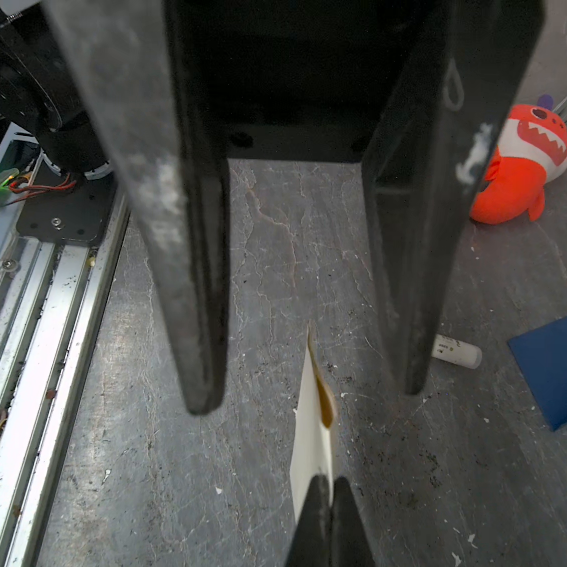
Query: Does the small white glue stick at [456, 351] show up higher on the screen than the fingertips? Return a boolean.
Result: true
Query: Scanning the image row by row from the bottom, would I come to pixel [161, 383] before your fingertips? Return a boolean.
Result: false
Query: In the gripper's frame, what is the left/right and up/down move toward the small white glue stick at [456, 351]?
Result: right: 5.7 inches and down: 5.2 inches
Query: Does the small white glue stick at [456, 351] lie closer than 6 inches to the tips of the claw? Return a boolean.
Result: false
